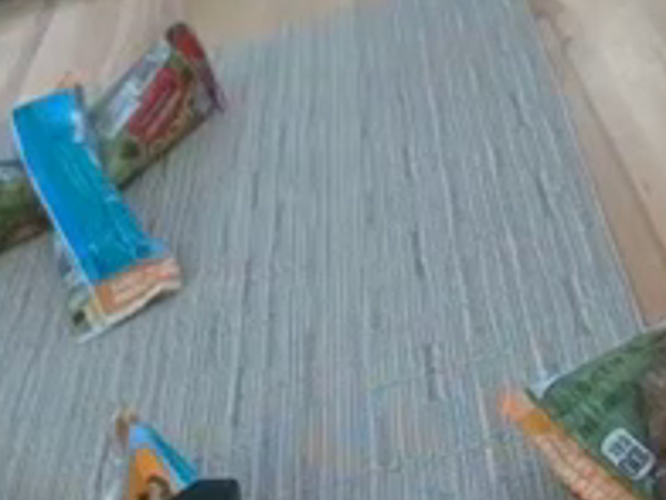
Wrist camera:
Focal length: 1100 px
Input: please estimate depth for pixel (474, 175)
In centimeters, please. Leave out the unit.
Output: 37.1
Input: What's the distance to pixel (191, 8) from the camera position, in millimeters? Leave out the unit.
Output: 587
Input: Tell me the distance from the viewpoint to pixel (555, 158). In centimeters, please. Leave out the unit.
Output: 36.3
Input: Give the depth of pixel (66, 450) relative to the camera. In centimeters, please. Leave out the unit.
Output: 32.8
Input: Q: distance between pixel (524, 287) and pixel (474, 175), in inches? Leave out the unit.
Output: 2.6
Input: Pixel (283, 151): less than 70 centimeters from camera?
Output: Yep.
